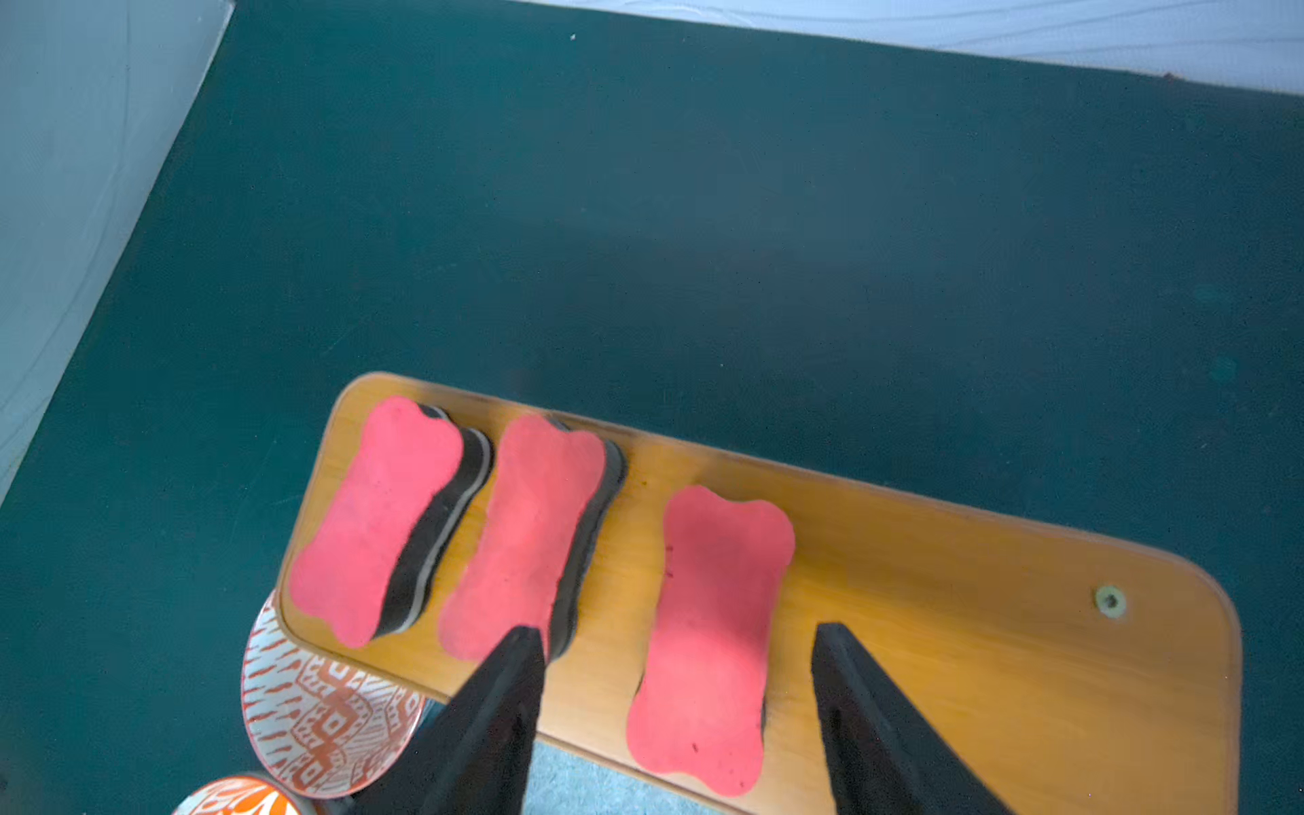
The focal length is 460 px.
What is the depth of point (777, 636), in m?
0.141
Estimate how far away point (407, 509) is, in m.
0.147
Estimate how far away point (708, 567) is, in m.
0.128
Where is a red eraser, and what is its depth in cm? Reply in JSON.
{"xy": [695, 714], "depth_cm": 12.0}
